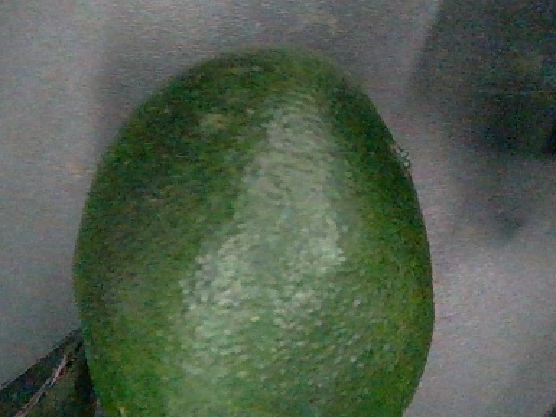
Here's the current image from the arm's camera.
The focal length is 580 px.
[INFO] the spot at pixel [240, 15] camera distance: 4.2 inches
[INFO] depth gap the spot at pixel [58, 32] vs the spot at pixel [308, 250]: 1.5 inches
[INFO] range the spot at pixel [142, 31] to the spot at pixel [55, 360]: 2.4 inches
[INFO] the spot at pixel [467, 361] behind the spot at pixel [142, 31] (depth): 1.0 inches
[INFO] range to the spot at pixel [249, 308]: 2.8 inches
